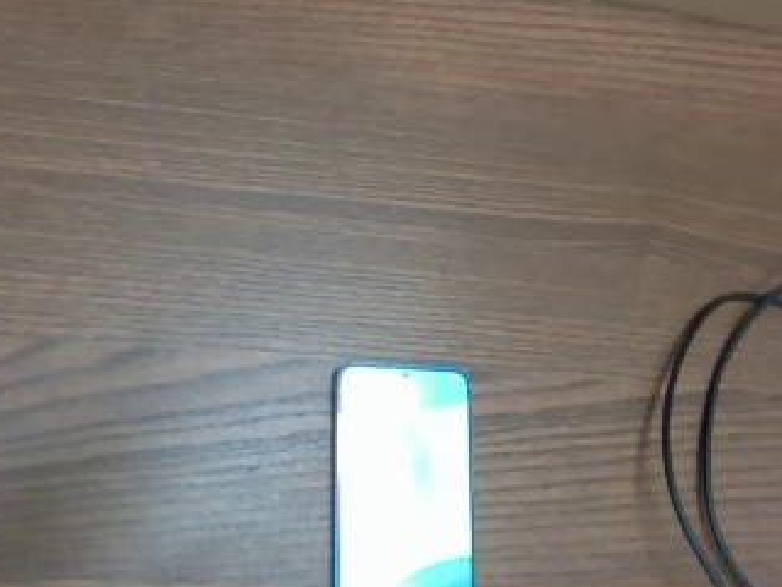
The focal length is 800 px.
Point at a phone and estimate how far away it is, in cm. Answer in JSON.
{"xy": [401, 407], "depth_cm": 42.5}
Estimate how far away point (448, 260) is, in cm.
45.8
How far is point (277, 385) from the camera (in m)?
0.42
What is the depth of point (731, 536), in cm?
46.7
